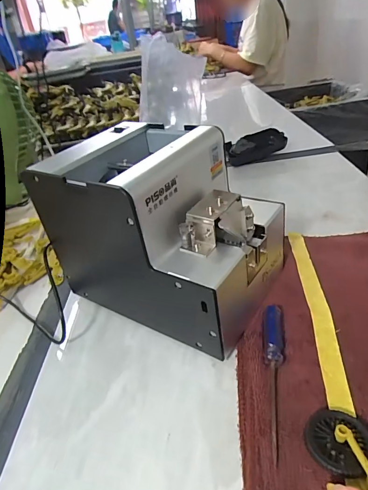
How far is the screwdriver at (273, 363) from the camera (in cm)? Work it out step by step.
Edge pixels: (275, 305), (274, 464)
True size across the line of sight ≈ 11.4 cm
Size in pixels = √((275 - 274)² + (464 - 305)²) = 159 px
Focal length ≈ 350 px
Depth = focal length × true size / size in pixels = 350 × 11.4 / 159 = 25.1 cm
